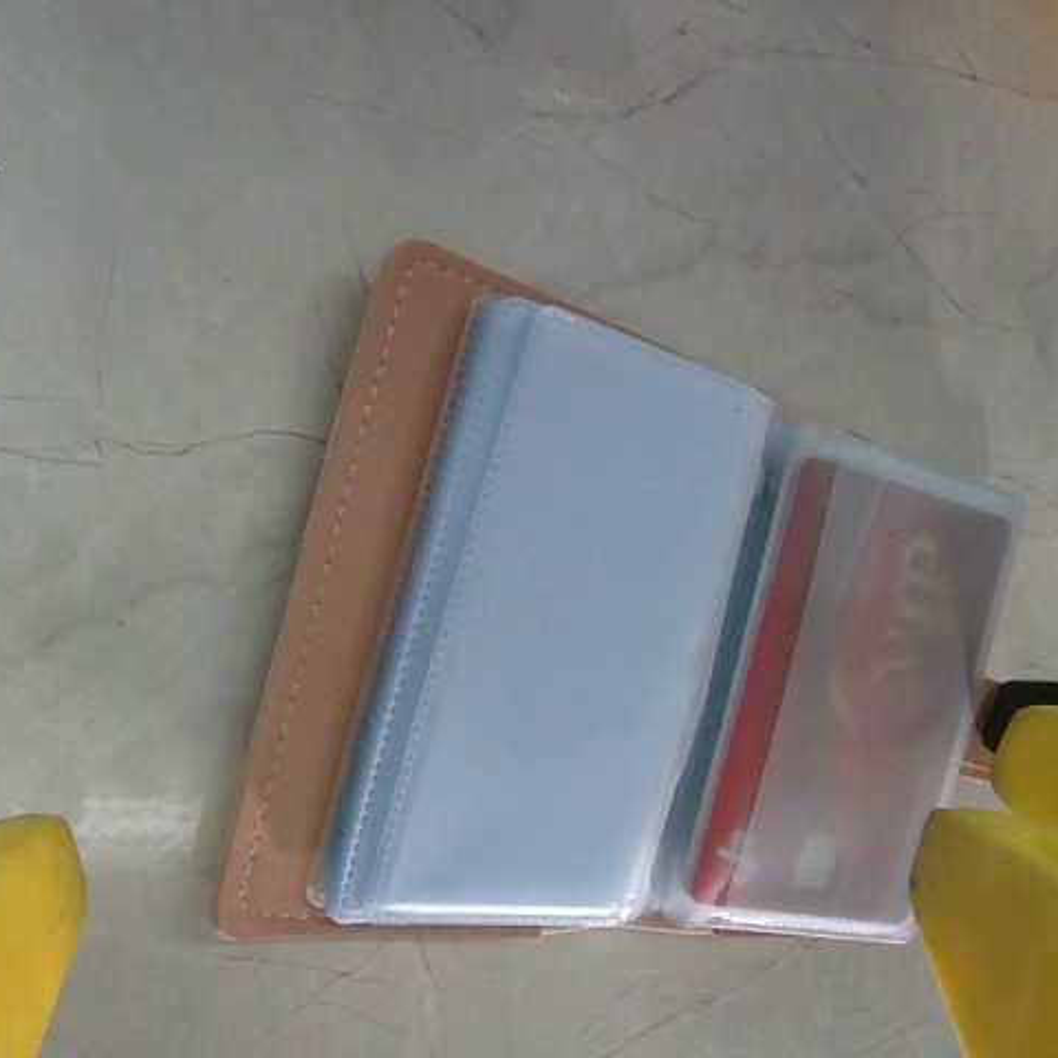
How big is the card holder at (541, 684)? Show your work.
Real span ≈ 9.5 cm
Edge pixels: (475, 923), (636, 341)
Span in pixels = √((636 - 475)² + (923 - 341)²) = 604 px
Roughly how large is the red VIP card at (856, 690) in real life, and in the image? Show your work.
Real span ≈ 8.5 cm
Edge pixels: (800, 910), (909, 485)
Span in pixels = √((909 - 800)² + (910 - 485)²) = 439 px
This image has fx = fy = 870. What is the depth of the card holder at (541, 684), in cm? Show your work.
Distance = focal length · real span / span in pixels = 870 · 9.5 / 604 = 13.7 cm
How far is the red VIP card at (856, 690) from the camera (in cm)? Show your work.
Distance = focal length · real span / span in pixels = 870 · 8.5 / 439 = 16.8 cm
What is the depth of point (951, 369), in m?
0.189
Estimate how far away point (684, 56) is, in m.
0.150
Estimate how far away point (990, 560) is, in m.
0.174
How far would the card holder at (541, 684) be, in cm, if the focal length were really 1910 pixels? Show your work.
Distance = focal length · real span / span in pixels = 1910 · 9.5 / 604 = 30.0 cm
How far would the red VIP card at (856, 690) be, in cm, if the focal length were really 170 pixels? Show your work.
Distance = focal length · real span / span in pixels = 170 · 8.5 / 439 = 3.3 cm
